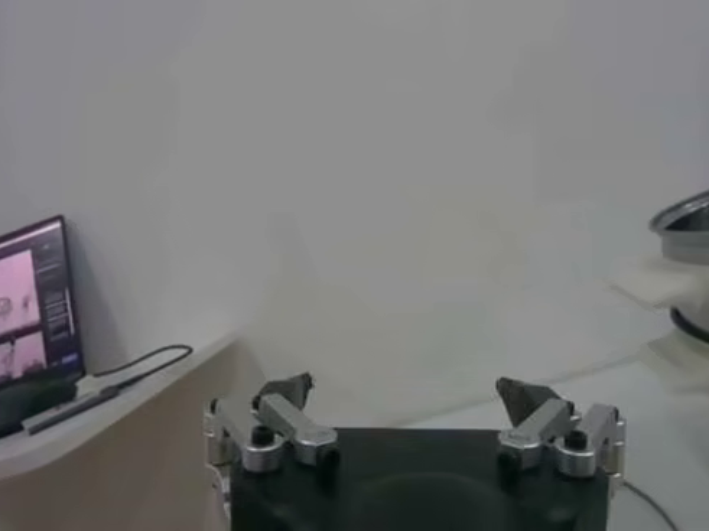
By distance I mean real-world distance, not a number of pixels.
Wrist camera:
* **range the spot at pixel (x=675, y=300) to the spot at pixel (x=491, y=45):** 17.9 inches
* **nearer item, the spot at pixel (x=523, y=114) vs the spot at pixel (x=675, y=300):** the spot at pixel (x=675, y=300)
* **viewer distance to the spot at pixel (x=205, y=233):** 28.2 inches
* **lens-to-spot at pixel (x=288, y=159) distance:** 26.7 inches
* **the spot at pixel (x=491, y=45) depth estimate:** 23.8 inches
* **measured depth of the spot at pixel (x=396, y=67):** 24.9 inches
* **the spot at pixel (x=302, y=132) depth (from camera):** 26.4 inches
* **the spot at pixel (x=205, y=233) distance from the spot at pixel (x=302, y=132):** 8.1 inches
